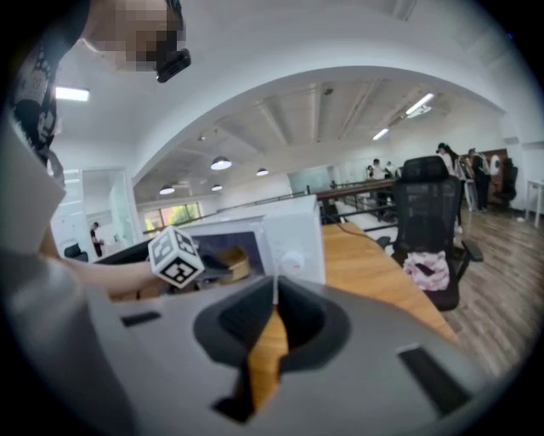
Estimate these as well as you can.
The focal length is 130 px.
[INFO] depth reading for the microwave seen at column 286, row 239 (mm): 209
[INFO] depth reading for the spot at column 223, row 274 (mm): 291
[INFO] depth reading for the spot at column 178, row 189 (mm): 5059
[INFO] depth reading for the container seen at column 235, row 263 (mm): 342
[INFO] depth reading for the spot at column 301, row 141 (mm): 5233
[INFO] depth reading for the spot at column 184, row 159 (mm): 4238
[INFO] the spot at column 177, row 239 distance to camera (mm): 192
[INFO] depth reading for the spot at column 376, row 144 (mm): 4294
